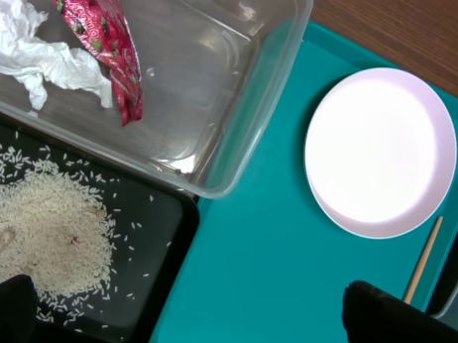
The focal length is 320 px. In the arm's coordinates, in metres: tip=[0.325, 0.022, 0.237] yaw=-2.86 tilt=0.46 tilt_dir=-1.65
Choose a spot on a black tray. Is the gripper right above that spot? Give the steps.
Black tray: pixel (161, 247)
Where the gripper would land: (151, 204)
Gap right in the image ≈ 0.010 m
Gap up in the image ≈ -0.045 m
Image right, in the arm's axes = (cos(yaw), sin(yaw)) = (cos(-2.86), sin(-2.86)) = (-0.961, -0.278)
Image up, in the arm's axes = (-sin(yaw), cos(yaw)) = (0.278, -0.961)
Move = gap right · image right + gap up · image up = 0.010 · (-0.961, -0.278) + (-0.045) · (0.278, -0.961) = (-0.022, 0.040) m
Goal = tip + move = (0.325, 0.022) + (-0.022, 0.040) = (0.303, 0.062) m
Distance to move = √((-0.022)² + 0.040²) = 0.046 m
Lined up (within 0.02 m)? 0.046 ≥ 0.02, so no
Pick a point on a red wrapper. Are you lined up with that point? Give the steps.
Red wrapper: pixel (106, 45)
Where the gripper would land: (151, 204)
Gap right in the image ≈ -0.043 m
Gap up in the image ≈ 0.147 m
Image right, in the arm's axes = (cos(yaw), sin(yaw)) = (cos(-2.86), sin(-2.86)) = (-0.961, -0.278)
Image up, in the arm's axes = (-sin(yaw), cos(yaw)) = (0.278, -0.961)
Move = gap right · image right + gap up · image up = -0.043 · (-0.961, -0.278) + 0.147 · (0.278, -0.961) = (0.082, -0.129) m
Goal = tip + move = (0.325, 0.022) + (0.082, -0.129) = (0.407, -0.107) m
Distance to move = √(0.082² + (-0.129)²) = 0.153 m
Lined up (within 0.02 m)? 0.153 ≥ 0.02, so no
